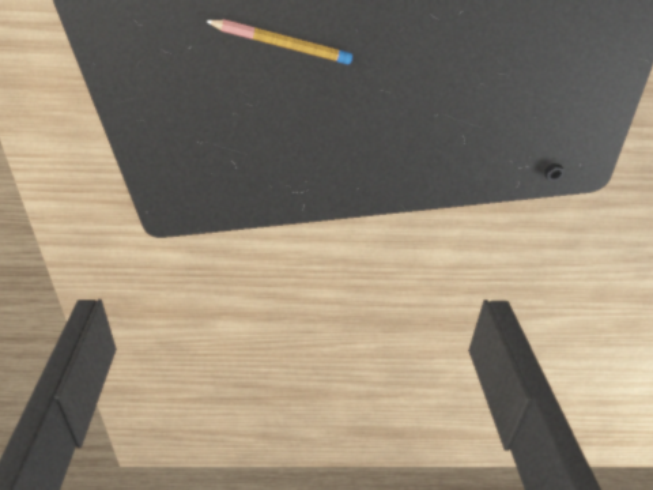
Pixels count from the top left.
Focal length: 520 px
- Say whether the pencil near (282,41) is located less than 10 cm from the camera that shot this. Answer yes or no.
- No
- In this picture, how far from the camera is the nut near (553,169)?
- 43.7 cm
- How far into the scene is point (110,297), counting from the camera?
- 50.5 cm
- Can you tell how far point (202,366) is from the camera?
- 59.4 cm
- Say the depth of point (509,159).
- 43.5 cm
